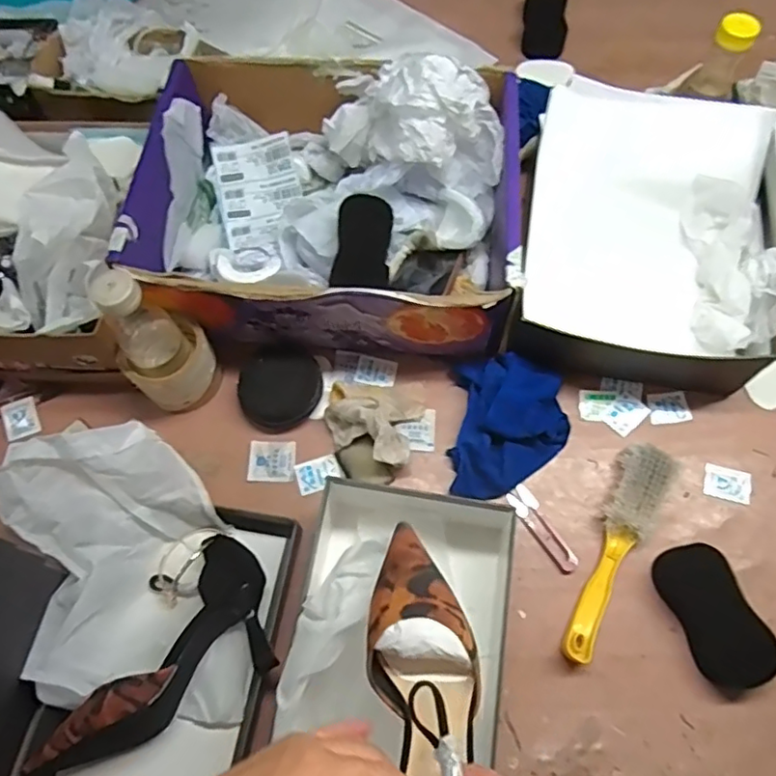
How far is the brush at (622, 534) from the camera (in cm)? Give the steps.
Edges: (656, 447), (561, 655)
Actual span across the line of sight ≈ 22.4 cm
Apparent span = √((656 - 561)² + (655 - 447)²) = 229 px
Focal length ≈ 600 px
Distance = focal length × actual span / apparent span = 600 × 22.4 / 229 = 58.7 cm
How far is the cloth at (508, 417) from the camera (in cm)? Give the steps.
Edges: (503, 353), (502, 496)
Actual span across the line of sight ≈ 15.1 cm
Apparent span = √((503 - 502)² + (496 - 353)²) = 143 px
Distance = focal length × actual span / apparent span = 600 × 15.1 / 143 = 63.4 cm
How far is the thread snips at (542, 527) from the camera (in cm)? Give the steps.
Edges: (513, 489), (573, 572)
Actual span across the line of sight ≈ 10.4 cm
Apparent span = √((573 - 513)² + (572 - 489)²) = 102 px
Distance = focal length × actual span / apparent span = 600 × 10.4 / 102 = 61.2 cm
